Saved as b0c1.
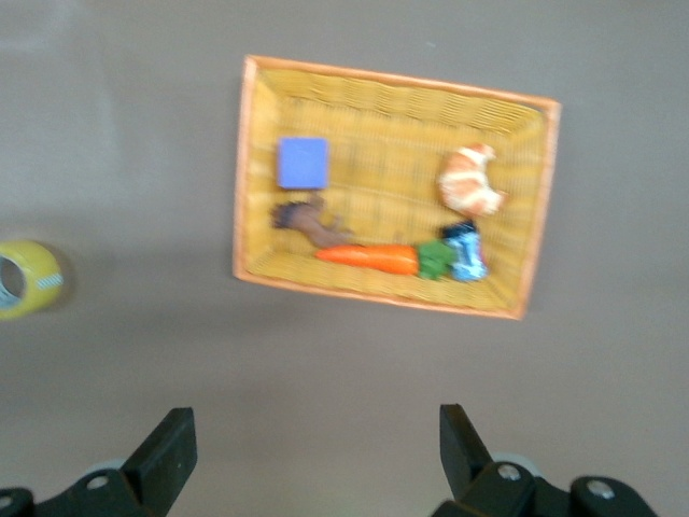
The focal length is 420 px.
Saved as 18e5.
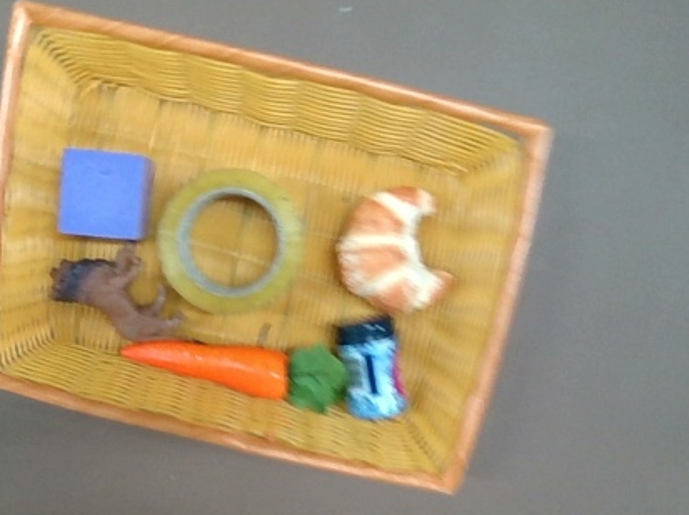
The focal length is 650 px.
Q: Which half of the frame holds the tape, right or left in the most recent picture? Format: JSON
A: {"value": "left"}
